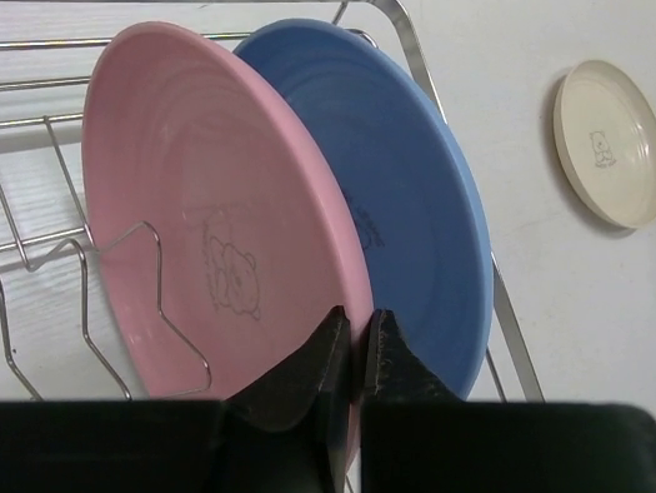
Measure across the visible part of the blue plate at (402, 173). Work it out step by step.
Actual size ≈ 14.4 cm
Edges: (304, 20), (484, 350)
Size in pixels = √((484 − 304)² + (350 − 20)²) = 376 px
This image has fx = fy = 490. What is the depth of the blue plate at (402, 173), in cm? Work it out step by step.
Distance from the camera = focal length × actual size ÷ size in pixels = 490 × 14.4 ÷ 376 = 18.8 cm
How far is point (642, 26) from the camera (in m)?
0.675
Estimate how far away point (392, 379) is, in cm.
8.9
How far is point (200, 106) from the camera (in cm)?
17.3
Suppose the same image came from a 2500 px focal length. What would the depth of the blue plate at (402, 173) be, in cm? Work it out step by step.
Distance from the camera = focal length × actual size ÷ size in pixels = 2500 × 14.4 ÷ 376 = 95.7 cm
